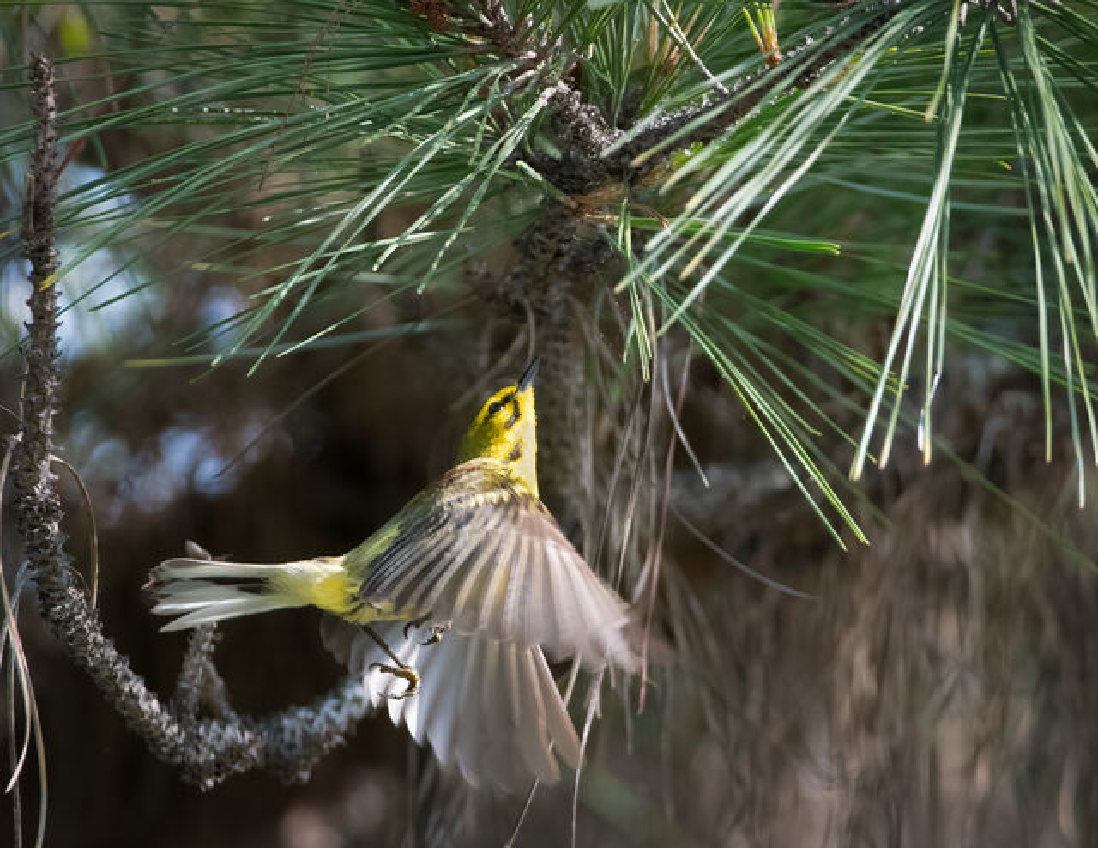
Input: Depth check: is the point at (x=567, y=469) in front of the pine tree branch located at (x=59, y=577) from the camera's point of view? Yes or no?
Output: No
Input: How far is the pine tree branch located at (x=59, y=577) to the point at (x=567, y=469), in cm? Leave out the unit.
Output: 19.0
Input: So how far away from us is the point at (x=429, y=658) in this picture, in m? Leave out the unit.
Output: 0.455
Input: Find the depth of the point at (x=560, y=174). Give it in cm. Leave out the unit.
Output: 37.9
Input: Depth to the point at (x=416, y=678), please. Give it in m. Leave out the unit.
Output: 0.443
